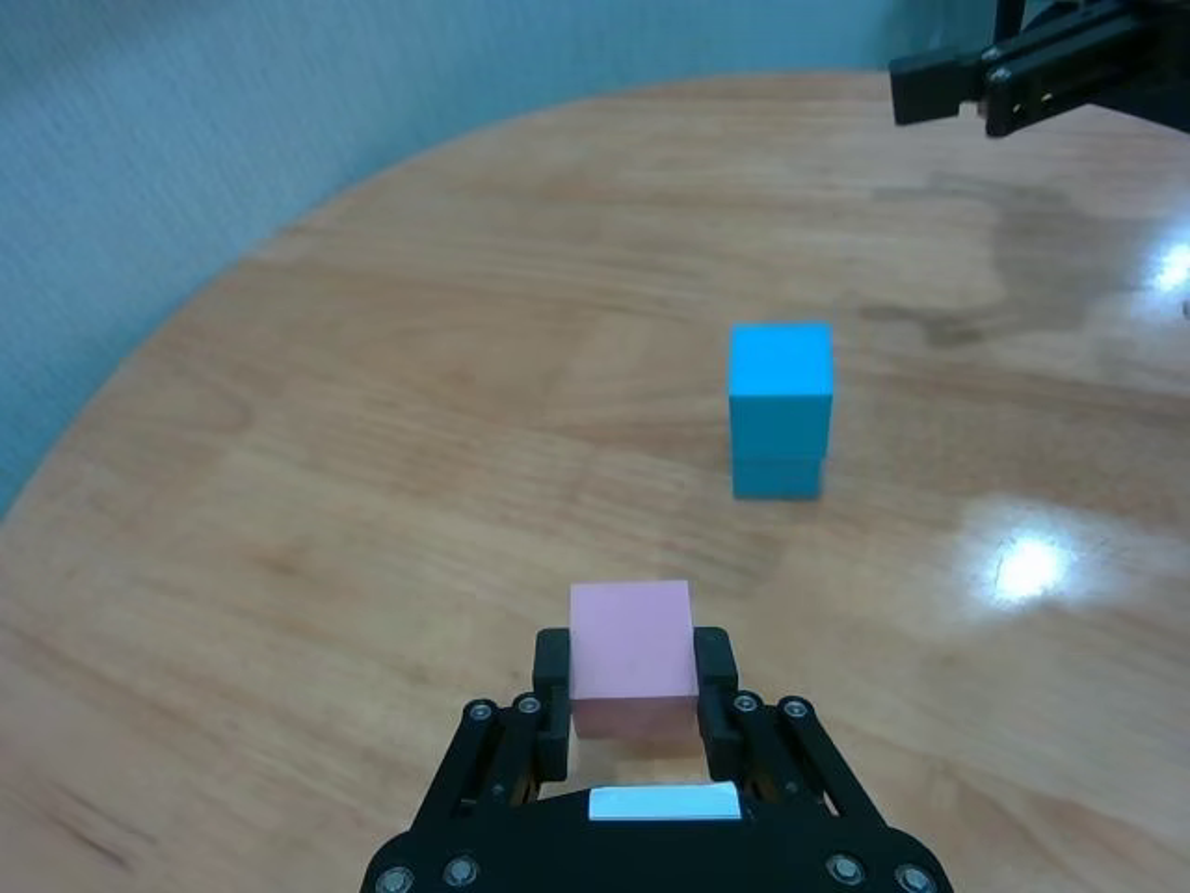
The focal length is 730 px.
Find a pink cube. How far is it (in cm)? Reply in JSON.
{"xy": [634, 678], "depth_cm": 17.0}
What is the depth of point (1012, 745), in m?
0.196
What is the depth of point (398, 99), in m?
0.478
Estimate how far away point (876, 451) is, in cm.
26.5
